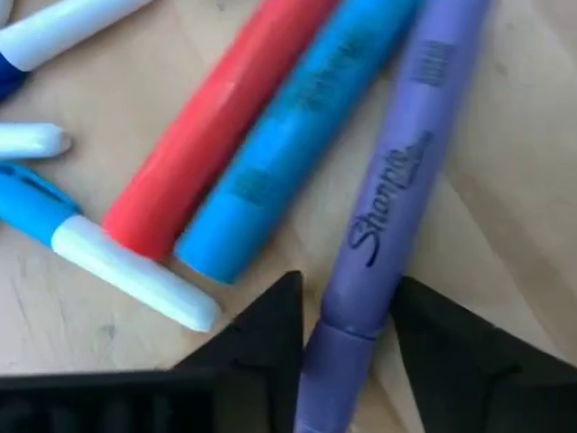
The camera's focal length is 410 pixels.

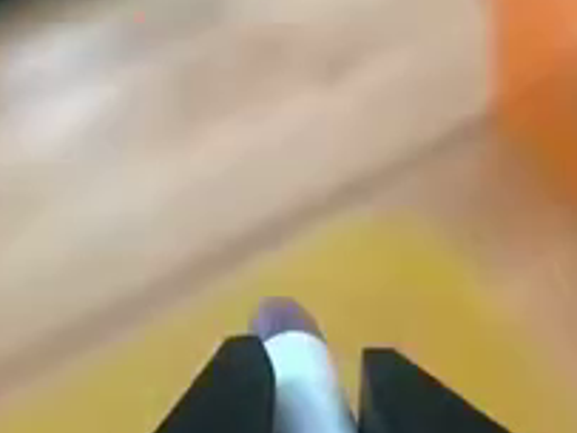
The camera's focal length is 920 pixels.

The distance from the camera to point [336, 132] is 292 millimeters.
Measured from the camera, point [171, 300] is 262 millimeters away.
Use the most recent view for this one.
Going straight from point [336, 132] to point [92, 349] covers 102 millimeters.
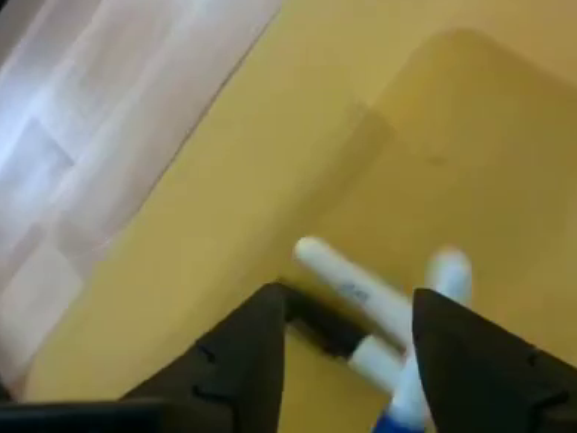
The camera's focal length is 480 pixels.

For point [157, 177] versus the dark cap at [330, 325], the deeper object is point [157, 177].
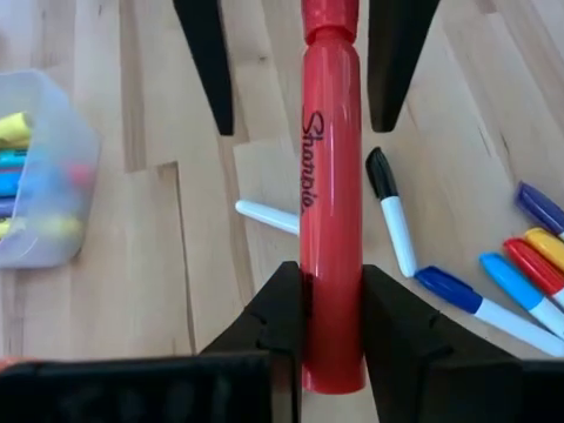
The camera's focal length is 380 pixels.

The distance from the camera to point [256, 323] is 70 millimeters.
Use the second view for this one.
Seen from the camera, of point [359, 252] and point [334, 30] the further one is point [334, 30].
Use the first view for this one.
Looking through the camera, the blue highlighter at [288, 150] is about 97 millimeters away.
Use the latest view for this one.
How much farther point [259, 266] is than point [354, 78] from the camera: 150 millimeters.
